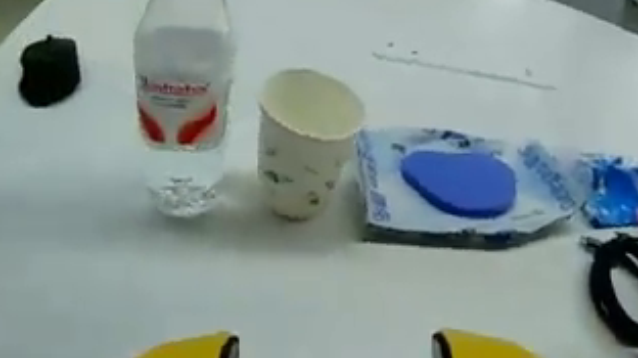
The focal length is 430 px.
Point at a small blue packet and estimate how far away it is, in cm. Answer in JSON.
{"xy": [614, 191], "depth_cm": 40.0}
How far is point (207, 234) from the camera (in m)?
0.268
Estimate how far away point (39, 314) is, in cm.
19.0
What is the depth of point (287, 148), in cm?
24.8
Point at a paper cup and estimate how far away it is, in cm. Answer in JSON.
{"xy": [309, 142], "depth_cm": 24.0}
